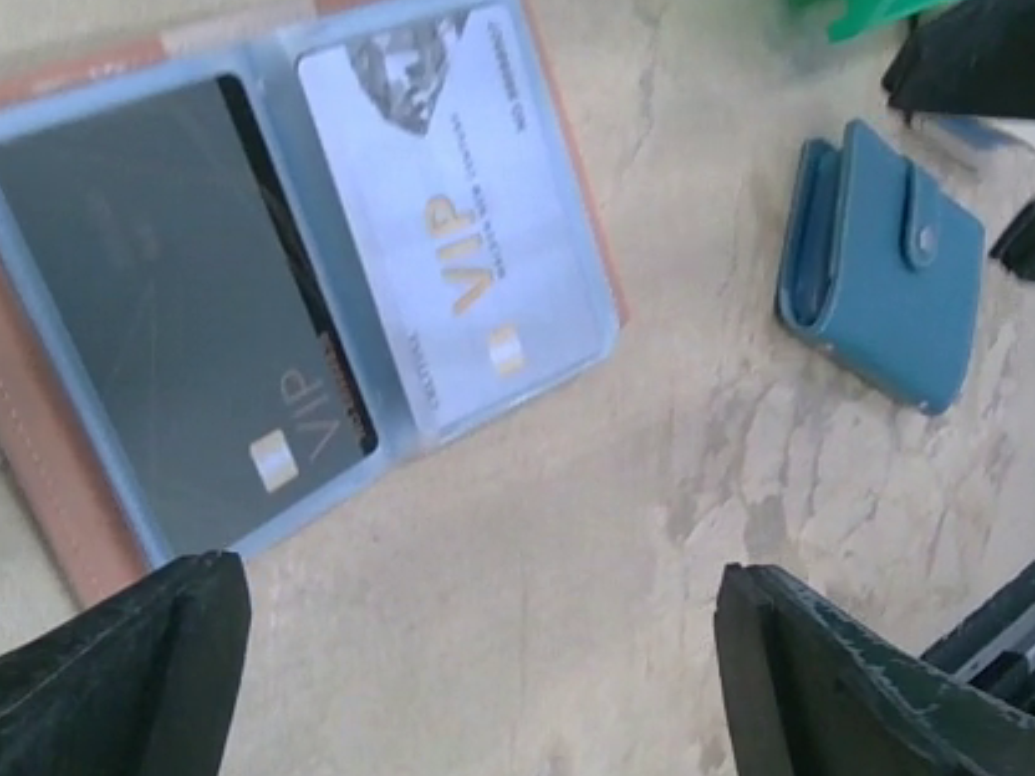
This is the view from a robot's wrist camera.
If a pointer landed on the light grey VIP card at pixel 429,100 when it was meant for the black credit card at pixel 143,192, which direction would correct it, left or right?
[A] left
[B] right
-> [A] left
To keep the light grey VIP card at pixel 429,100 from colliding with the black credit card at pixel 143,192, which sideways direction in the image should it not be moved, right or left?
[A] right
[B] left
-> [B] left
